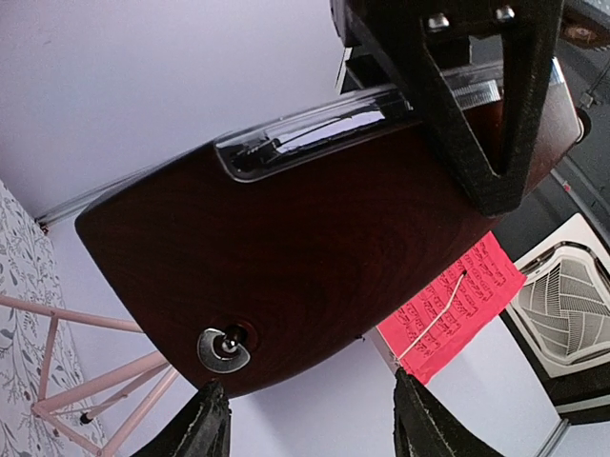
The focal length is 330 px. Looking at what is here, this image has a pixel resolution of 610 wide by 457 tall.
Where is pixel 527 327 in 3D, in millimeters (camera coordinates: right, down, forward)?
(1725, 786, 2051)

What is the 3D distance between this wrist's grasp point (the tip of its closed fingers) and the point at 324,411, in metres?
0.583

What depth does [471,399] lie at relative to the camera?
620 millimetres

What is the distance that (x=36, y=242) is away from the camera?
1.867 ft

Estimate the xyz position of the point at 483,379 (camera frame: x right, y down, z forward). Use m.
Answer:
(0.429, 0.370, 0.647)

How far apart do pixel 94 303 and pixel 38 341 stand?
0.691 ft

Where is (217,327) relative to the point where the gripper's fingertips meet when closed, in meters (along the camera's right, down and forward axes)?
(-0.033, -0.017, 0.016)

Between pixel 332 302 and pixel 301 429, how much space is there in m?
0.585

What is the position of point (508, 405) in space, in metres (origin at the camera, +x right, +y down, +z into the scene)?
(0.502, 0.445, 0.615)

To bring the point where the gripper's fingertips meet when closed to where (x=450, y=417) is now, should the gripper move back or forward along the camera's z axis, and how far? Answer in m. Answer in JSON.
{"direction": "back", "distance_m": 0.029}

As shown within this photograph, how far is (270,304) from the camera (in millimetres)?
107

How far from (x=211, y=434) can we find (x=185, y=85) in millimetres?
760

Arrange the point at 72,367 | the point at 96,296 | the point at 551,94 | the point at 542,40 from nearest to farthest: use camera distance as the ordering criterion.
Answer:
the point at 542,40 < the point at 551,94 < the point at 72,367 < the point at 96,296

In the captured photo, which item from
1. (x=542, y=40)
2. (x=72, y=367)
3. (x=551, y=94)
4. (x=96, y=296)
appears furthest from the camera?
(x=96, y=296)

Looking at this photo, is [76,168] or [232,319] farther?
[76,168]

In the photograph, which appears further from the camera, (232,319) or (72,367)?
(72,367)

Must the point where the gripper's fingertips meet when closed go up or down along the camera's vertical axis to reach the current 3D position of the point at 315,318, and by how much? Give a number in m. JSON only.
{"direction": "up", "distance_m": 0.021}

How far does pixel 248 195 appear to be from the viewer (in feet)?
0.319

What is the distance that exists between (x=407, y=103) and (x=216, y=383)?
10.4 cm

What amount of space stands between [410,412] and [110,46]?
71.3 cm

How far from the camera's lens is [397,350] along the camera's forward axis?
0.363 m

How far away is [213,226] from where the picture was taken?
0.099m

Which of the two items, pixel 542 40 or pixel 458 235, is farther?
pixel 458 235

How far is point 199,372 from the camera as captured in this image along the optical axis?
0.378 ft

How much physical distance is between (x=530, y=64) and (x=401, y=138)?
47 millimetres

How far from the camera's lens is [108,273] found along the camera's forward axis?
103 millimetres

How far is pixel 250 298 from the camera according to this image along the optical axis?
4.17 inches
